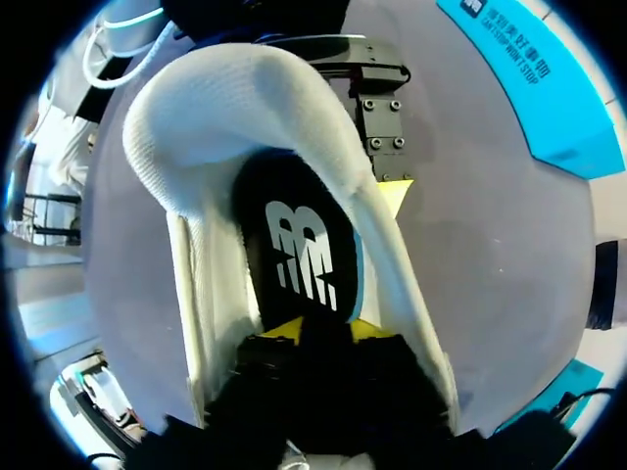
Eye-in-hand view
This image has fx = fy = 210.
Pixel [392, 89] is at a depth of 0.080m.
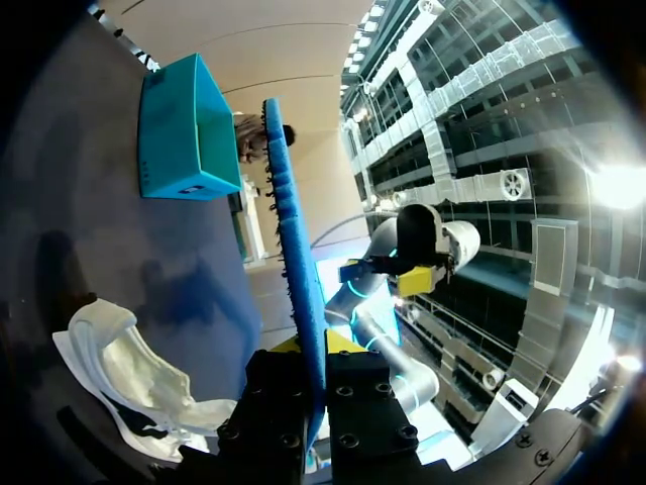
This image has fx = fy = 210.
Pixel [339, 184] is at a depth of 2.436m.
